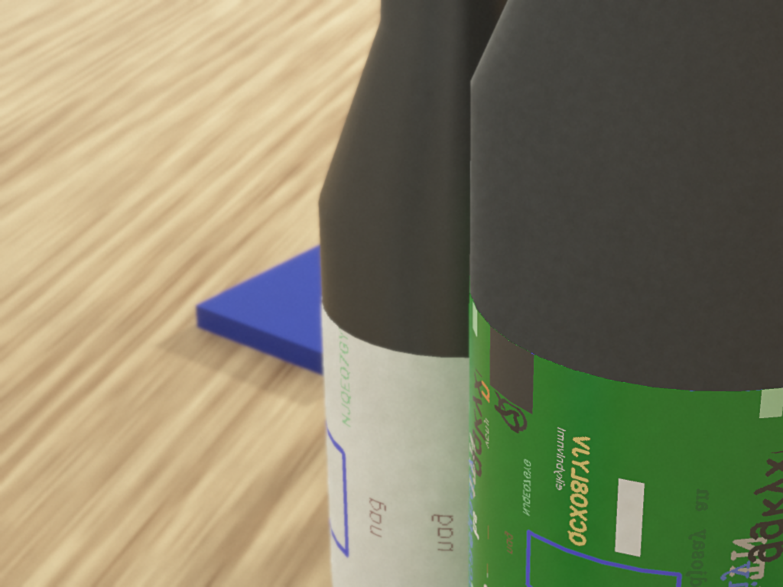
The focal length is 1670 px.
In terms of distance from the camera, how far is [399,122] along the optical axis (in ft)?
1.088

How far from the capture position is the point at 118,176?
2.454 feet

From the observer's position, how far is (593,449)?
26.5 cm

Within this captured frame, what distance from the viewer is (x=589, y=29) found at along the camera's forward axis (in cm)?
24.6

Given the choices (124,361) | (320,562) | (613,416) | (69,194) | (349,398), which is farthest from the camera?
(69,194)

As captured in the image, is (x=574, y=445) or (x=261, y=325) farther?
(x=261, y=325)

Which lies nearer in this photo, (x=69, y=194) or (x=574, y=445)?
(x=574, y=445)

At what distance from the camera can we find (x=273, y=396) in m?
0.563

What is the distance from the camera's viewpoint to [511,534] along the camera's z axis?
0.286 m

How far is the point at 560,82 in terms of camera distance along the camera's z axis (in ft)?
0.817

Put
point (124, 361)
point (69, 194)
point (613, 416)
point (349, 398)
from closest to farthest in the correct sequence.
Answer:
point (613, 416), point (349, 398), point (124, 361), point (69, 194)

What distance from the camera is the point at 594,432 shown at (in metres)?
0.264

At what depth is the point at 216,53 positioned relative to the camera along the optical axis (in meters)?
0.911

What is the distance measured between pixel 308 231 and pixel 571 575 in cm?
42.2

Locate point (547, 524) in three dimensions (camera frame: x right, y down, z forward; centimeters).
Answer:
(2.6, 3.8, 27.7)

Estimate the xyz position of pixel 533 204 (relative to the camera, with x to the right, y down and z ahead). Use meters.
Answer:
(0.022, -0.014, 0.256)

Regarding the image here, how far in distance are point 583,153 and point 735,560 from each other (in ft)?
0.239

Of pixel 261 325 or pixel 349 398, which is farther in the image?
pixel 261 325

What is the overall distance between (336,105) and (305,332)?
0.873ft

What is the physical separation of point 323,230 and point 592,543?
0.107 meters

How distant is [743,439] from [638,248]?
0.118 ft

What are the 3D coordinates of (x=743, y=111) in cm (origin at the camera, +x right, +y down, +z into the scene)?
(5.0, -2.6, 23.9)

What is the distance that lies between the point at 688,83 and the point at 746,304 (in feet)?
0.113
